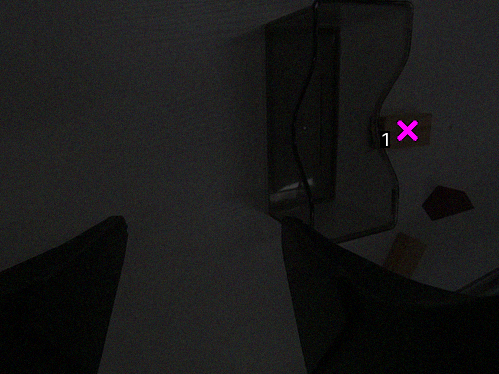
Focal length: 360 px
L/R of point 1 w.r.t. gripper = right
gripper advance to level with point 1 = 16.1 cm
